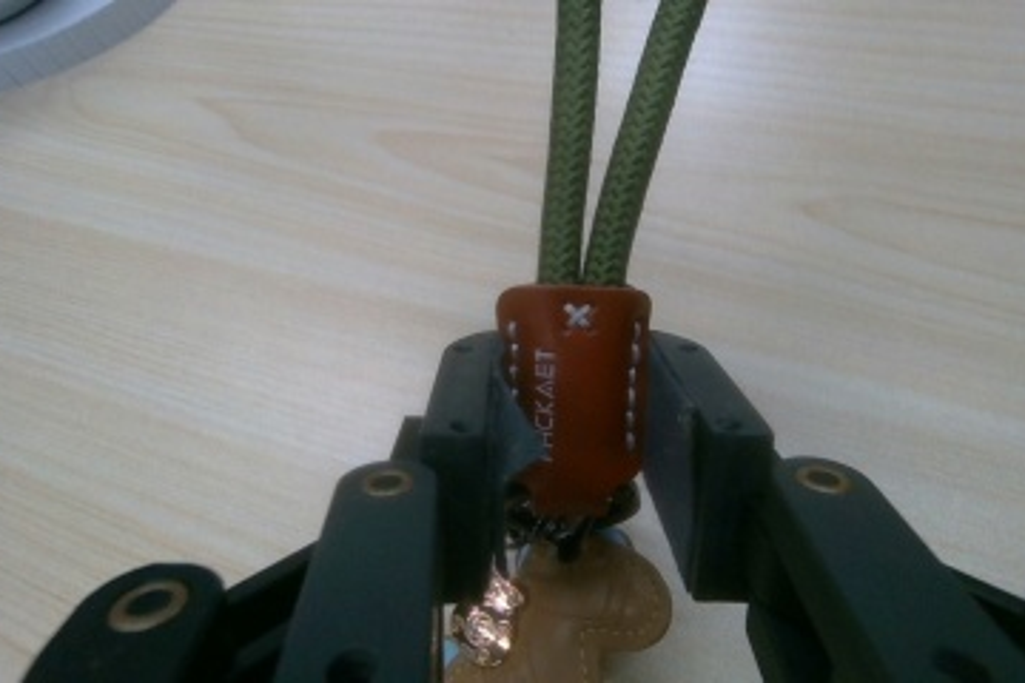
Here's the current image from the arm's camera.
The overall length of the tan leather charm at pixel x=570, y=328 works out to 3.3 cm.
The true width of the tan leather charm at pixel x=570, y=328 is 1.9 cm.
